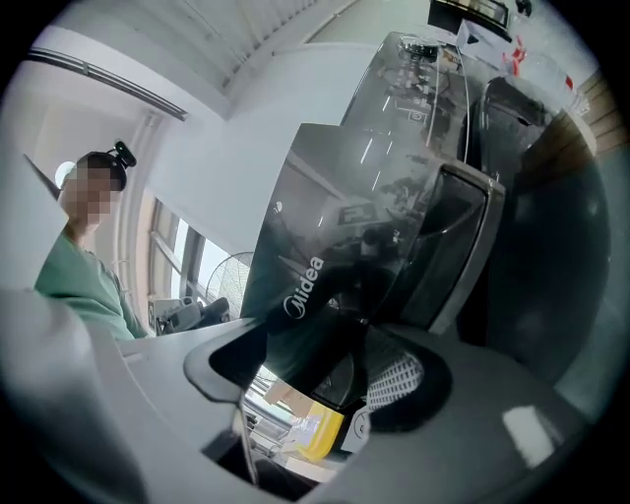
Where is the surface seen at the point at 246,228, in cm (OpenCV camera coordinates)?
(-49.6, -13.4, 102.6)

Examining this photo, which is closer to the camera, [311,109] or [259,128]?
[311,109]

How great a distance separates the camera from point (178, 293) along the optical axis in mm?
1630

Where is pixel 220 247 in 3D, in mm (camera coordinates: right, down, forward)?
(-785, 3, 1115)

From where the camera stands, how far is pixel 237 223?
3.440 feet

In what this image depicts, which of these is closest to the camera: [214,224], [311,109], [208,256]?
[311,109]

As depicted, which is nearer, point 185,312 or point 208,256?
point 185,312

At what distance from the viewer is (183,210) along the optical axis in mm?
1272

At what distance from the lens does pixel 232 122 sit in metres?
1.047

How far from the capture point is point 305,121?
0.861m

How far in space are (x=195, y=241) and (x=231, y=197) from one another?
37.40 inches

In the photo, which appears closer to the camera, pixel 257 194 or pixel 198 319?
pixel 198 319

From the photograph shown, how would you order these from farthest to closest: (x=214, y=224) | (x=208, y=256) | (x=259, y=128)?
(x=208, y=256) > (x=214, y=224) > (x=259, y=128)

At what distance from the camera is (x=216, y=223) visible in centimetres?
112.0

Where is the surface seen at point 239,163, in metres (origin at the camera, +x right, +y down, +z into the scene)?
(-0.599, -0.667, 1.027)

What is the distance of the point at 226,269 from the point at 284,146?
131.4 cm

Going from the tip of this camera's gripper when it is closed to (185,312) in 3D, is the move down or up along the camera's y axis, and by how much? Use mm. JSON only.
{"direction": "down", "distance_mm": 35}

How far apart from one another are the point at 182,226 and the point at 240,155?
4.553 feet

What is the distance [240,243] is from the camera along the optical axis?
1048mm

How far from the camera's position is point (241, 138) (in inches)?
40.05

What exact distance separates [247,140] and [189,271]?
1.675m

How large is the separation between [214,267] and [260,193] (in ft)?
3.723

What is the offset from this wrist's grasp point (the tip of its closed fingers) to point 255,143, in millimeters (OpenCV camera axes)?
(-454, -866, 872)

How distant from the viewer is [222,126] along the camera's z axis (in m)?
1.084

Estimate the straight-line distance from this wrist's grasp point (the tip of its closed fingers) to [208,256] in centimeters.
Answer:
191.6

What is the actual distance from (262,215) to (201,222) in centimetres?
72.0
